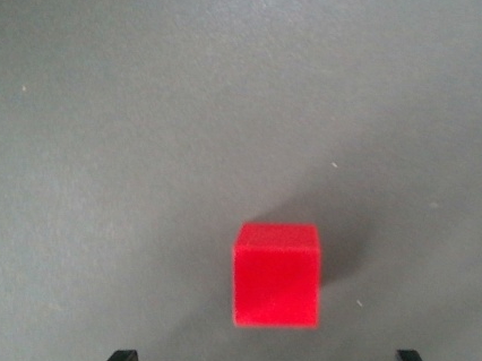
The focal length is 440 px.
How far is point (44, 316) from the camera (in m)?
0.22
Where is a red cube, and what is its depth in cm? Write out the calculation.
Pixel: (275, 255)
Opposite edges: (234, 274), (319, 276)
Size in the image = sqrt((319 - 234)**2 + (276 - 274)**2) = 85 px
True size ~ 3.1 cm
Distance = focal length * true size / size in the image = 440 * 3.1 / 85 = 16.0 cm
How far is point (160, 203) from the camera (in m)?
0.20
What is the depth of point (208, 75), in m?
0.19
